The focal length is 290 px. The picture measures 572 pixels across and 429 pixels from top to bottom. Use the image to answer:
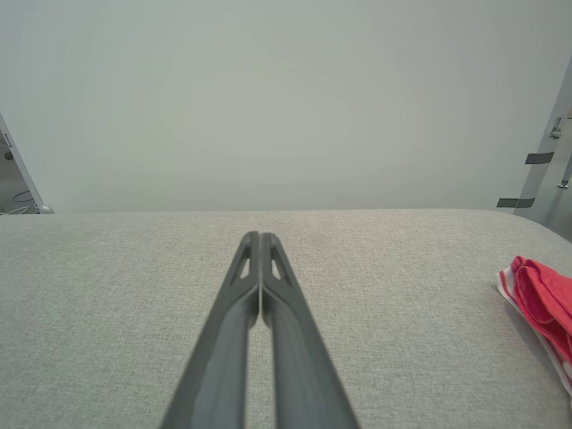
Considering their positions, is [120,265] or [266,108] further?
[266,108]

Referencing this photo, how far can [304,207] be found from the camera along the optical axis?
679mm

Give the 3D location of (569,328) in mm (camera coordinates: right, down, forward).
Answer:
(194, 78, 214)

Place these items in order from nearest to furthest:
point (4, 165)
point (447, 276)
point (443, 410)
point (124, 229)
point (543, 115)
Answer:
point (443, 410), point (447, 276), point (124, 229), point (543, 115), point (4, 165)

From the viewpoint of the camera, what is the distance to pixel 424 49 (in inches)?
19.82

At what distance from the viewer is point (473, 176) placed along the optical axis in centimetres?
60.9

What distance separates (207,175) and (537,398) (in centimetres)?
61.3

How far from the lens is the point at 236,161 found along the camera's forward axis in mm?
637

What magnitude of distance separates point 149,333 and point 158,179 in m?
0.514

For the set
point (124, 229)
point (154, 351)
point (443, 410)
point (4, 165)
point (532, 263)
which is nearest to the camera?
point (443, 410)

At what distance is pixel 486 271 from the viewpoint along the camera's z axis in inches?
13.05

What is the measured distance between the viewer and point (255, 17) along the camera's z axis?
0.496 metres

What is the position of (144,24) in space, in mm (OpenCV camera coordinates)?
(-264, -357, 511)

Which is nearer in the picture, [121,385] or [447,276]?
[121,385]

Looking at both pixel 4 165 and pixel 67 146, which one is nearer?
pixel 67 146

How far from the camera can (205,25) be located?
50.7cm

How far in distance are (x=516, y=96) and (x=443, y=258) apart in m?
0.374

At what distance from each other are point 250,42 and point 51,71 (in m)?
0.450

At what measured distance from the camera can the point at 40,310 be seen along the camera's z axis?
264 mm

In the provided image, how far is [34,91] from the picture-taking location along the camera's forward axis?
1.948 ft

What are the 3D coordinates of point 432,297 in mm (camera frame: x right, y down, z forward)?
(137, 78, 294)

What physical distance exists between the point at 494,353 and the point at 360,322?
0.101 m

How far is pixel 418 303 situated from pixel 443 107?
16.08 inches
